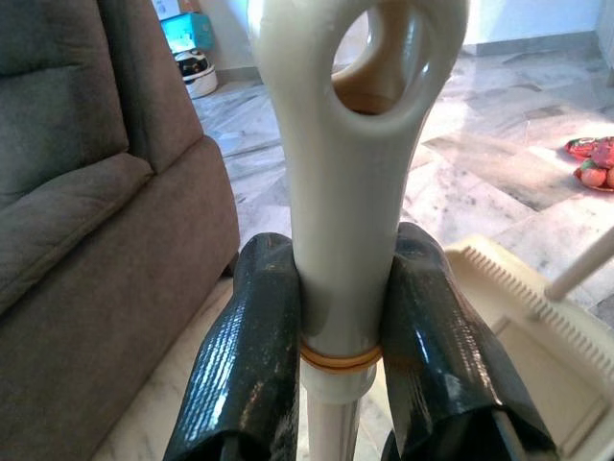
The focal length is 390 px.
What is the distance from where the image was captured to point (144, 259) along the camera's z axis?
80.1 centimetres

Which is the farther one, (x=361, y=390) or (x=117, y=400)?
(x=117, y=400)

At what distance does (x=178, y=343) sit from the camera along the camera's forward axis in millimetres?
1043

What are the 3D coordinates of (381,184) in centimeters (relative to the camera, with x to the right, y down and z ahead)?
(1.2, -0.7, 6.6)

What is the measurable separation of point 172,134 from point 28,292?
0.42 meters

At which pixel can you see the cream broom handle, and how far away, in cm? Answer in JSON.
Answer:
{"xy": [345, 173], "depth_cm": 6.3}

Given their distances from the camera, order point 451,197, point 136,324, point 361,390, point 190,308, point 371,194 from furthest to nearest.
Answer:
point 451,197 → point 190,308 → point 136,324 → point 361,390 → point 371,194

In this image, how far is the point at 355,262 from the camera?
0.07 metres

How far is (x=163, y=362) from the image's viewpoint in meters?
1.01

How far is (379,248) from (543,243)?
1163mm

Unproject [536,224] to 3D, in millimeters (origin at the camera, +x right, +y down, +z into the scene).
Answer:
(654, -13, 1122)

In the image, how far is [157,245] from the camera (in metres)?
0.83

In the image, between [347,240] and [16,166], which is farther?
[16,166]

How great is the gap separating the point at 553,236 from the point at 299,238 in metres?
1.20

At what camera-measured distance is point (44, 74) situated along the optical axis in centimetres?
73.3

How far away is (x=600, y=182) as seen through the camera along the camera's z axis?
115.7 cm

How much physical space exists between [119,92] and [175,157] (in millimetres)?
168

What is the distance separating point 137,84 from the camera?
80.3cm
